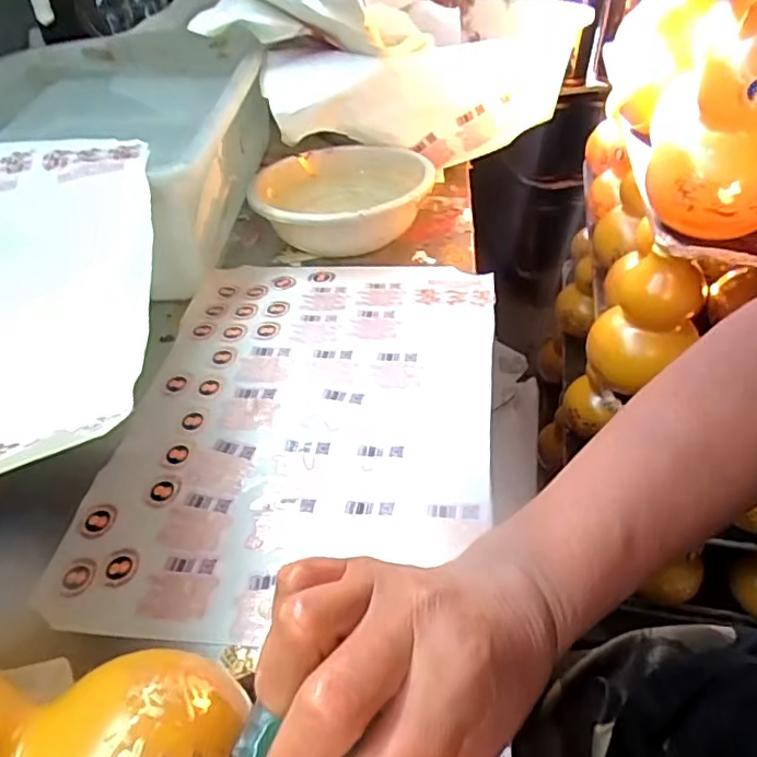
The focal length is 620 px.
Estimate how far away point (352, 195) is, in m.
0.66
